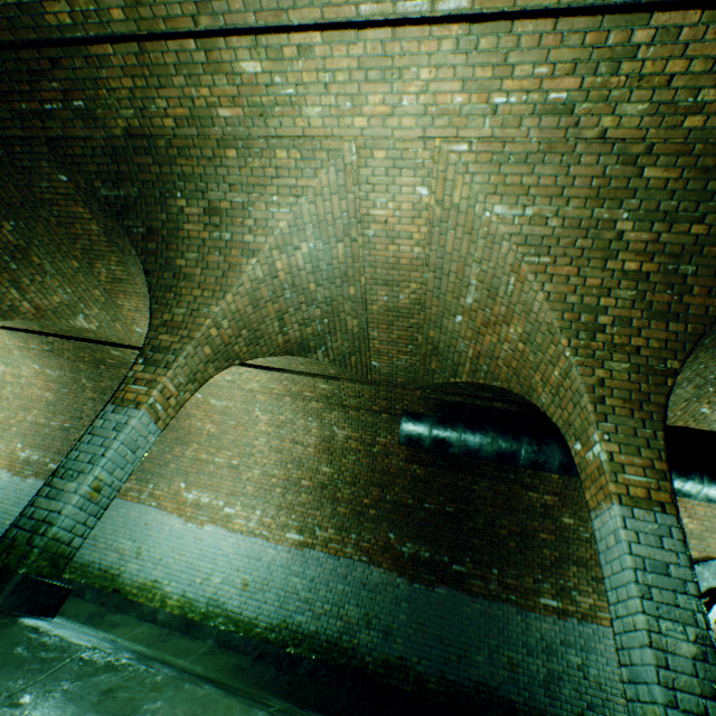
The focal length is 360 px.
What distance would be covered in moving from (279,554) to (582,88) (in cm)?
844

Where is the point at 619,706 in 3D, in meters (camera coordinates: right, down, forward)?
(4.11, 5.48, 5.63)

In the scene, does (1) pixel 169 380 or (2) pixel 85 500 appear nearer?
(2) pixel 85 500

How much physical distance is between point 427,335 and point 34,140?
5.93 m

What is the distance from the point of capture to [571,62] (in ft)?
9.30

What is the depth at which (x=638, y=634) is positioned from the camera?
2.42m

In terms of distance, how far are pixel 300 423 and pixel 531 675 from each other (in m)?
6.07

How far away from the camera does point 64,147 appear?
4605mm

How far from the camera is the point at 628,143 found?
10.5 ft

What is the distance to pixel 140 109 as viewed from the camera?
3.93m

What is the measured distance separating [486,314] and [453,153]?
1.92 m

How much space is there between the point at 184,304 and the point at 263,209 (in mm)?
1573

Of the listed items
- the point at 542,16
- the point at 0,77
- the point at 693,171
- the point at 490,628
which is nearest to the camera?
the point at 542,16

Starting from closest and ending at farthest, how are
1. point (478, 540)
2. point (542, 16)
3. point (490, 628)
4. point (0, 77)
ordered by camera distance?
point (542, 16) → point (0, 77) → point (490, 628) → point (478, 540)

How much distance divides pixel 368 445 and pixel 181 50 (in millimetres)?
6880

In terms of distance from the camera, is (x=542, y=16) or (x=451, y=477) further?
(x=451, y=477)

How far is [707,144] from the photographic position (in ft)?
10.1

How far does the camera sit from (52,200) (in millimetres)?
5379

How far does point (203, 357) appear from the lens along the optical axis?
15.0 ft

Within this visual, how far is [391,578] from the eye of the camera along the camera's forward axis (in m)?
6.97

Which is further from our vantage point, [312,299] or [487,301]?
[312,299]

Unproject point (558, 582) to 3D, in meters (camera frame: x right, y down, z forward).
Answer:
(3.76, 4.20, 6.71)

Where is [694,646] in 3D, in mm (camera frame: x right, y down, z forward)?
(2173, 1862, 2314)
